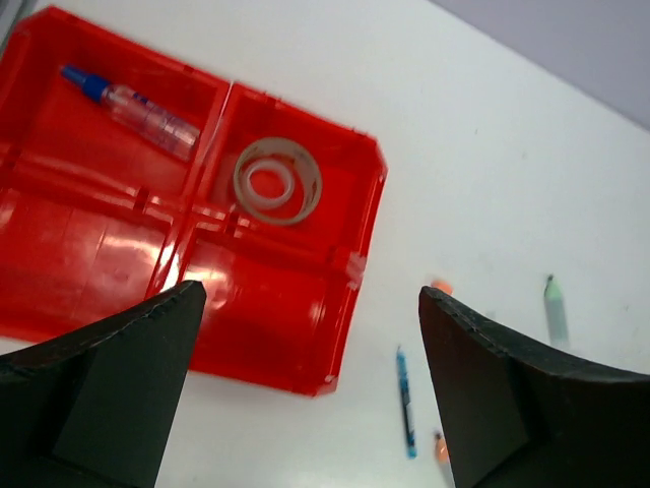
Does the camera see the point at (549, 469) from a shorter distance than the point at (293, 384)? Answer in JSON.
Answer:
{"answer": true}
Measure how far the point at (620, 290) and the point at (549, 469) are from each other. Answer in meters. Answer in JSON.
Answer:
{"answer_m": 0.649}
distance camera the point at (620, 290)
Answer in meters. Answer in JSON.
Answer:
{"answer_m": 0.580}
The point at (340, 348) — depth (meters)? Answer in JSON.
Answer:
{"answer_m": 0.383}
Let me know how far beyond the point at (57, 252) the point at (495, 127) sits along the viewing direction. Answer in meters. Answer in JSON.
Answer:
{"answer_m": 0.187}
